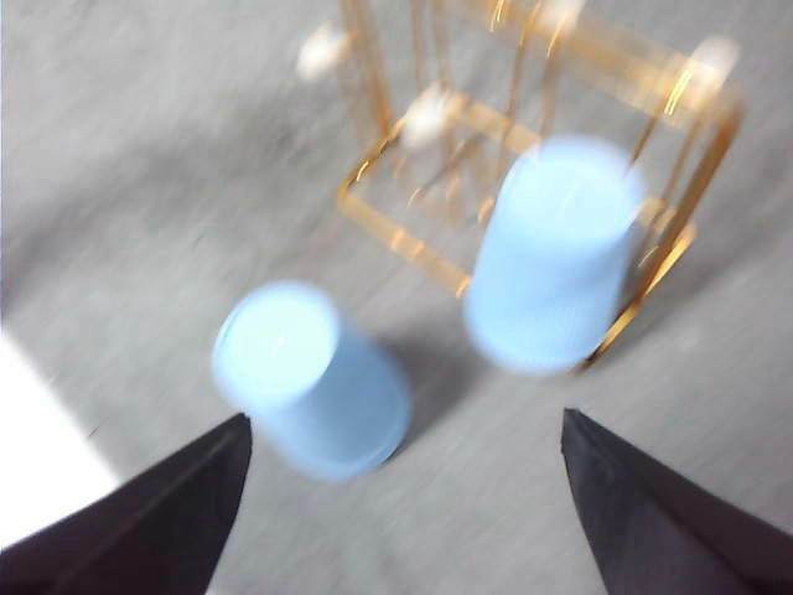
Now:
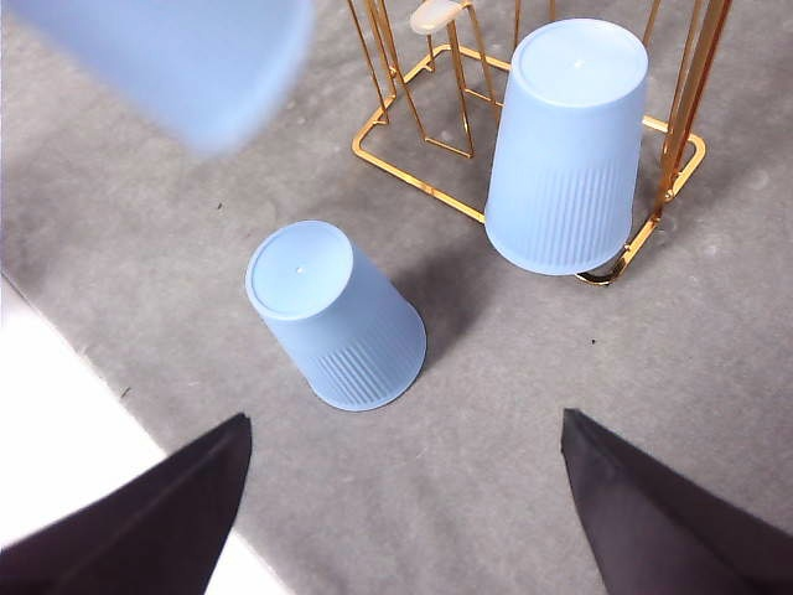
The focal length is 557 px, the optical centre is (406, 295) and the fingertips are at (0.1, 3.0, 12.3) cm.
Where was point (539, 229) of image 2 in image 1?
[521, 332]
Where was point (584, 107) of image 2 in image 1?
[572, 242]
